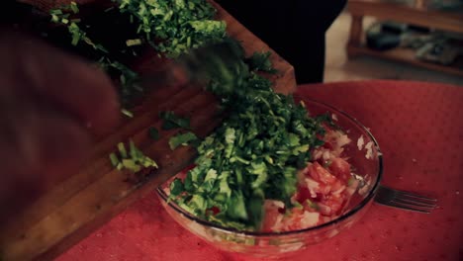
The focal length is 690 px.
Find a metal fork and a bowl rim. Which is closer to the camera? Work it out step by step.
Metal fork: at (405, 200), depth ≈ 66.6 cm
Bowl rim: at (305, 229), depth ≈ 55.8 cm
Depths: 55.8 < 66.6
Closer to the camera: bowl rim
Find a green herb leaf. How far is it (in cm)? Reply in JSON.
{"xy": [182, 139], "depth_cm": 59.5}
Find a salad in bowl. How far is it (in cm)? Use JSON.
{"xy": [276, 178], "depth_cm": 58.9}
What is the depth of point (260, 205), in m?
0.569
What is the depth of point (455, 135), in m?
0.758
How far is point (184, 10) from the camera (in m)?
0.727
